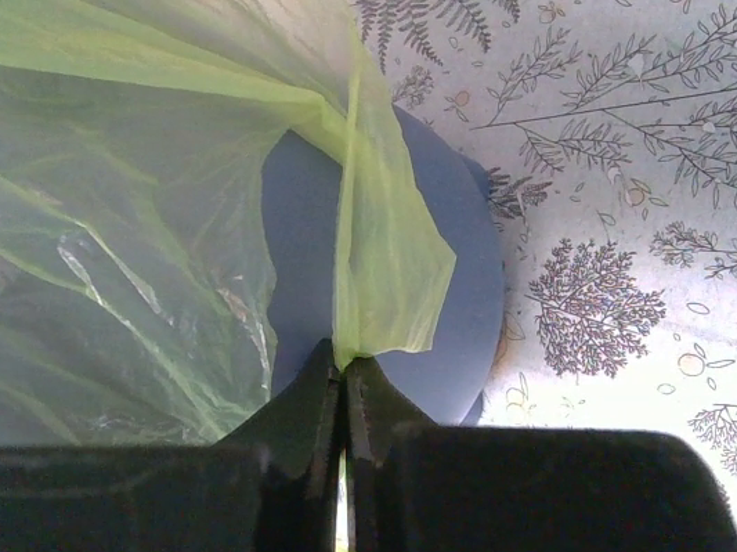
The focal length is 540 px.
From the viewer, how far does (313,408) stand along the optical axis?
9.3 cm

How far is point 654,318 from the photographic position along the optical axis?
0.230m

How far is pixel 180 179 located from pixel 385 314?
7.7 centimetres

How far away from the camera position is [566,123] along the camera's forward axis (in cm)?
25.6

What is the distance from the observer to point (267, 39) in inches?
6.72

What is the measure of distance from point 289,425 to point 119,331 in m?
0.099

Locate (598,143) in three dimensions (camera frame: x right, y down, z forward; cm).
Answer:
(10.3, -6.0, 24.7)

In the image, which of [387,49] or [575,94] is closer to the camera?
[575,94]

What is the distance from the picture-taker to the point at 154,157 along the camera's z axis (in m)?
0.166

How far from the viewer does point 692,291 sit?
22.2 centimetres

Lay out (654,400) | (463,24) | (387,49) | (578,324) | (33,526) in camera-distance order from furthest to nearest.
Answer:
(387,49)
(463,24)
(578,324)
(654,400)
(33,526)

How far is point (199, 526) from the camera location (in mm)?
30

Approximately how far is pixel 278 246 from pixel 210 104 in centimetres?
5.2

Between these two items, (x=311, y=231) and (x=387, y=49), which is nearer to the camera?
(x=311, y=231)

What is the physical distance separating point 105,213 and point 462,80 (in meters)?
0.205

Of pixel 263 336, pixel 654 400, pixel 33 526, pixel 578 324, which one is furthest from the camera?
pixel 578 324

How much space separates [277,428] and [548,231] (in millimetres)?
207

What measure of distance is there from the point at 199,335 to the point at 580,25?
22.3cm

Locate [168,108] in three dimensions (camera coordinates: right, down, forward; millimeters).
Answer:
(-64, -54, 169)

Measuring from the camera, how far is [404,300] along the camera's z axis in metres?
0.158

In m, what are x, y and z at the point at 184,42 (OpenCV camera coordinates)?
(-0.060, -0.076, 0.172)

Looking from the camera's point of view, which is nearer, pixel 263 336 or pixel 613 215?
pixel 263 336

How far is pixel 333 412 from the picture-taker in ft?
0.308
